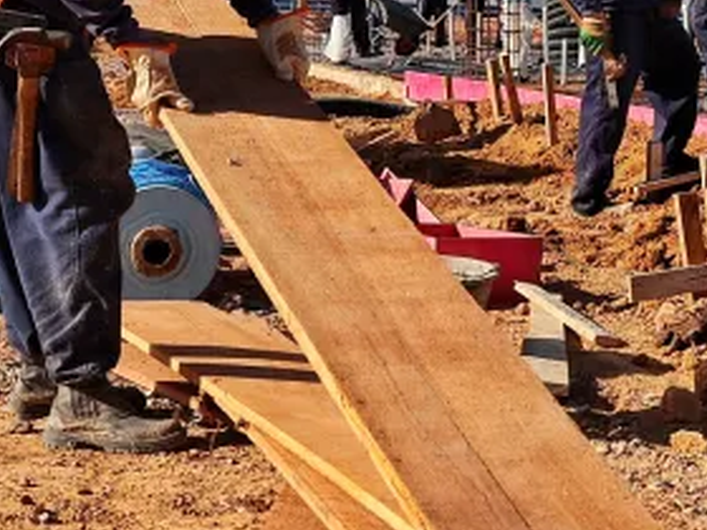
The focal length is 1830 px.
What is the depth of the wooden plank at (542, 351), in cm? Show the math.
Endpoints: (530, 305), (566, 396)
True size: about 30.3 cm
Size in pixels = sqrt((566 - 530)^2 + (396 - 305)^2) = 98 px
Distance from the camera = focal length * true size / size in pixels = 1830 * 30.3 / 98 = 565.8 cm
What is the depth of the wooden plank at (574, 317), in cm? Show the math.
Endpoints: (517, 281), (614, 348)
True size: about 37.0 cm
Size in pixels = sqrt((614 - 517)^2 + (348 - 281)^2) = 118 px
Distance from the camera = focal length * true size / size in pixels = 1830 * 37.0 / 118 = 573.8 cm
